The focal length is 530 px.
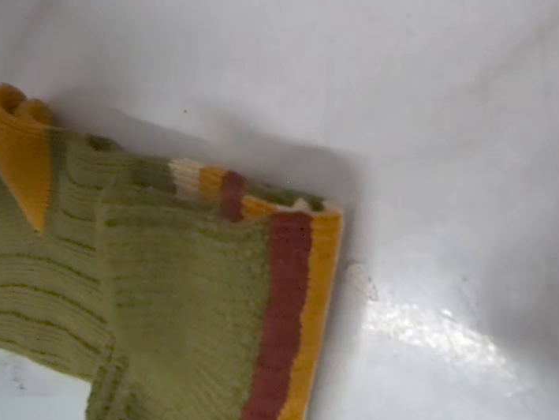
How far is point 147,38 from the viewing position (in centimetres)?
16.7

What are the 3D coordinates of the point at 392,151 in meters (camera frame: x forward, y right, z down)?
(0.121, 0.027, -0.013)

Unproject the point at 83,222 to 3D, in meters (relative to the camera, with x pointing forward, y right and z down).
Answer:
(0.180, -0.058, 0.003)

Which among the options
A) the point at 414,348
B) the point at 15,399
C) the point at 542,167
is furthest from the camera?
the point at 15,399

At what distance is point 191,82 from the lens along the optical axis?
159mm

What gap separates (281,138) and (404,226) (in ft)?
0.13

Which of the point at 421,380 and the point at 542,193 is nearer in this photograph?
the point at 542,193

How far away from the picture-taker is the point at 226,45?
5.79 inches

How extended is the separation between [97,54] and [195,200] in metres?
0.07

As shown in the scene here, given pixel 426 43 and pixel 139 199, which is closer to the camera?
pixel 426 43

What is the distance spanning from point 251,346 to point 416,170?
56 millimetres

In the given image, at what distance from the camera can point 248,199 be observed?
0.13 metres

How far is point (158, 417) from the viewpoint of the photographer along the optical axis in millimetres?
165

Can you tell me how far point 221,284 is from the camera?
5.20 inches

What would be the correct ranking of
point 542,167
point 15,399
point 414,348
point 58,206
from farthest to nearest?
point 15,399 > point 58,206 > point 414,348 > point 542,167

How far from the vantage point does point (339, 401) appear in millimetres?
148

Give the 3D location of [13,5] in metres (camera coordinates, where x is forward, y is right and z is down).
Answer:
(0.209, -0.092, -0.069)

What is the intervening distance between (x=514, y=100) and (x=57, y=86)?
15.9 centimetres

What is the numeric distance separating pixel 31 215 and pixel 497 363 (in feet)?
0.51

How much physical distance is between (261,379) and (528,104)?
0.09 m

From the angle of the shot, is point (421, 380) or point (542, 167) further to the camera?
point (421, 380)

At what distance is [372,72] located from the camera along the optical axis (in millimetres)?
120

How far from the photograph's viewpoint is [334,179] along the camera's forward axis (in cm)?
13.4
